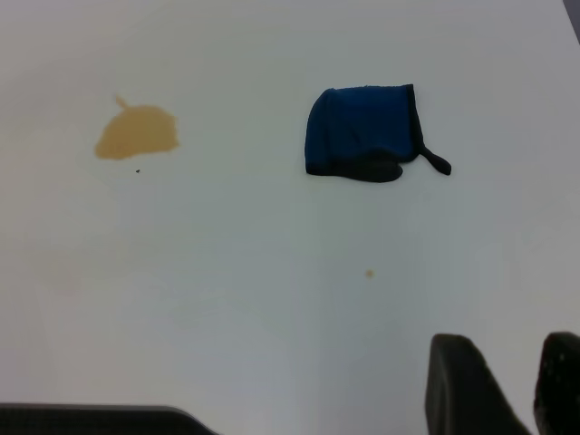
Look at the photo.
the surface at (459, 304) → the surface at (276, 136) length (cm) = 26.0
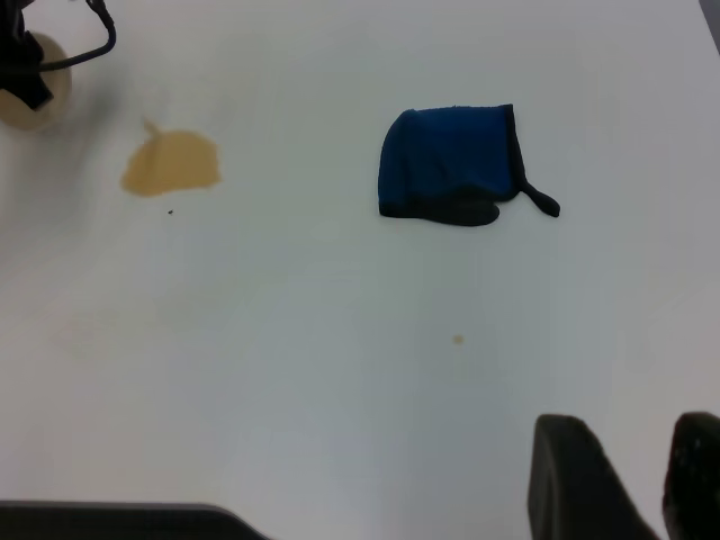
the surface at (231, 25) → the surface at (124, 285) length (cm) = 31.6
